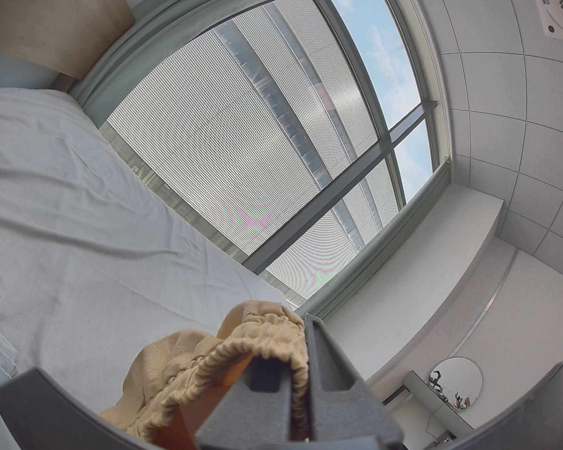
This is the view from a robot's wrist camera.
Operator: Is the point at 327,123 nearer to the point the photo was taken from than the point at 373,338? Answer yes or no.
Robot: Yes
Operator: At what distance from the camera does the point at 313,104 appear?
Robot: 1.21 meters
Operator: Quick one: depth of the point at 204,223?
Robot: 1.26 meters
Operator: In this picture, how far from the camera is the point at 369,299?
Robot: 1.84 meters
